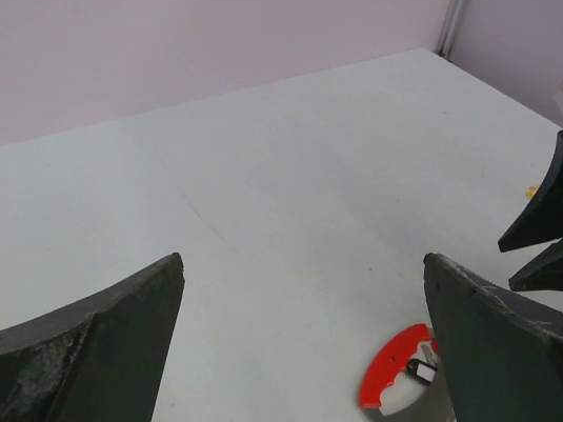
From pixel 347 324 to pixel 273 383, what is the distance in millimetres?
101

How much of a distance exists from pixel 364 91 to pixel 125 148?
0.448m

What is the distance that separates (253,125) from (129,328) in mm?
603

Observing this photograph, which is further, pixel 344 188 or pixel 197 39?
pixel 197 39

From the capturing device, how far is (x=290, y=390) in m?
0.382

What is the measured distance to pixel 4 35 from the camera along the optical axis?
21.63 inches

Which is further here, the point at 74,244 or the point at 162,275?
the point at 74,244

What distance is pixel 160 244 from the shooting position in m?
0.500

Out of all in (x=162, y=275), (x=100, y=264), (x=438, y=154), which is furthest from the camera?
(x=438, y=154)

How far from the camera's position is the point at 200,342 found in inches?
16.27

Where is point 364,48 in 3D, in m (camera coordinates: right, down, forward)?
(0.178, -0.345, 0.866)

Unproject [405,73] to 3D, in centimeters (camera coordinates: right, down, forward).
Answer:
(26.2, -29.1, 85.1)

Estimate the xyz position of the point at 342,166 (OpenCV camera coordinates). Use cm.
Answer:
(9.4, -6.7, 62.3)

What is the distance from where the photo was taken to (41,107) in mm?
621

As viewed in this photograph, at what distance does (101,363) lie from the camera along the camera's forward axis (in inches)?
3.68

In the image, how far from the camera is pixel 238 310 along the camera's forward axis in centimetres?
44.1

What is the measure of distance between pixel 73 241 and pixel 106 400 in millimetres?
451

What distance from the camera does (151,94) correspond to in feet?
2.278

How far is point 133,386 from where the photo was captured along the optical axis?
0.110 m

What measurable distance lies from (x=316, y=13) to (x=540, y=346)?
2.565 feet

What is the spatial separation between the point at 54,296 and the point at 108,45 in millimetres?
374

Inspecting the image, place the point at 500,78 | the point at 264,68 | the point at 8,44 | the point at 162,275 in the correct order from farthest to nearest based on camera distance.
the point at 500,78
the point at 264,68
the point at 8,44
the point at 162,275

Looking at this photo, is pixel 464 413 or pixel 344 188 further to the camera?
pixel 344 188
